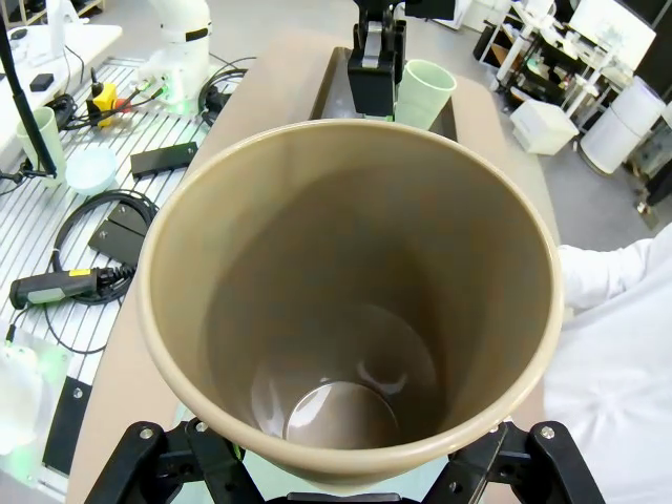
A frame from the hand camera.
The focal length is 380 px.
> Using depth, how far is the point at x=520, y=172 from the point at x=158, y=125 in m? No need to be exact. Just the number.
2.15
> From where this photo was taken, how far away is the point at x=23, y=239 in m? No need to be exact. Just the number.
0.56
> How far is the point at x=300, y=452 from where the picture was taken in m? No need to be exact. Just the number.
0.06
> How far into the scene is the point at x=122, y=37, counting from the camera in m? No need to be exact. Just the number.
2.14
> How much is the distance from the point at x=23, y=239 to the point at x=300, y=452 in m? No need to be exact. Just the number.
0.80
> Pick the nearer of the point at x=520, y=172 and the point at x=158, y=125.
point at x=158, y=125
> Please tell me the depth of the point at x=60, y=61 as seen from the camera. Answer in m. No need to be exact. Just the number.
0.74
